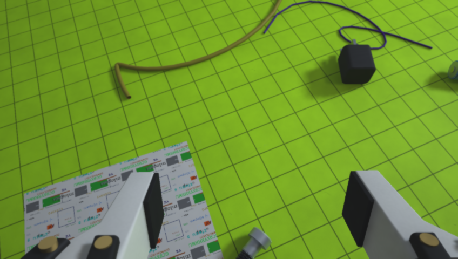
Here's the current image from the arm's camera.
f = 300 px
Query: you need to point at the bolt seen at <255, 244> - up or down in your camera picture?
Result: down
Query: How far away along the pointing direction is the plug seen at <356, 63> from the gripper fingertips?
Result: 30.5 cm
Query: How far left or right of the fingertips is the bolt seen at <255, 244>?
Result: 1.8 cm right
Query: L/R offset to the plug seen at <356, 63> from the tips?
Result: 16.3 cm right
